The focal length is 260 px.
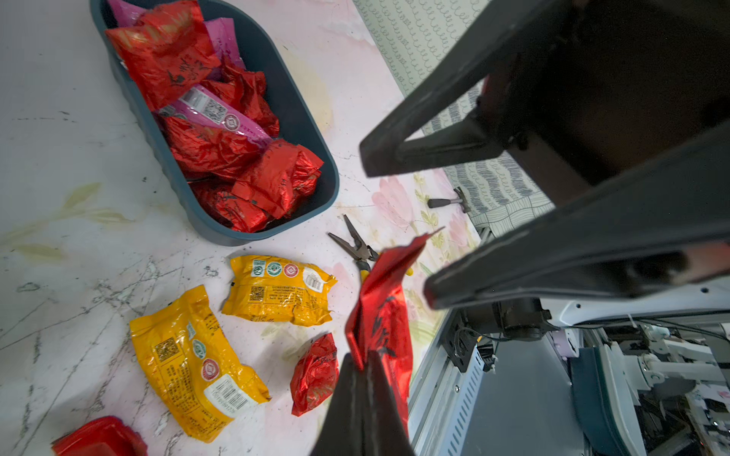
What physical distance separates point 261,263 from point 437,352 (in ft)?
1.045

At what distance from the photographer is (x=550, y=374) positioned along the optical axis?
0.645 metres

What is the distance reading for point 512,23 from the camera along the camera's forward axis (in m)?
0.076

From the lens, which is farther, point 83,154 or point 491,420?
point 491,420

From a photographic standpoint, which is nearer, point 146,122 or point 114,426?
point 114,426

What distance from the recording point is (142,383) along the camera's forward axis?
0.196 m

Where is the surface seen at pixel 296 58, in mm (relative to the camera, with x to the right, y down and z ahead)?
(-106, -257, 429)

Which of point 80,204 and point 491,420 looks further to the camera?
point 491,420

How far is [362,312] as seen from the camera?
0.082 metres

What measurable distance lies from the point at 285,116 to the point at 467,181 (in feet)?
1.799

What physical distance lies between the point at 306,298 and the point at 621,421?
80.2 cm

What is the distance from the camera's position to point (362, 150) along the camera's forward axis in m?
0.099

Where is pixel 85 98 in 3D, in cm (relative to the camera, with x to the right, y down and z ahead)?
(-24.7, -10.4, 22.9)

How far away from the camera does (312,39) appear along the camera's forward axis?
18.78 inches

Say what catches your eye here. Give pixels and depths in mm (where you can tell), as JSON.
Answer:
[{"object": "red tea bag", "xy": [385, 315]}, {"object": "storage box", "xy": [291, 117], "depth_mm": 321}]

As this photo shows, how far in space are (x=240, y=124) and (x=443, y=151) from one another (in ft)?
0.748

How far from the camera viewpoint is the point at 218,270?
254 millimetres

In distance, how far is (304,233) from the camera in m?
0.332
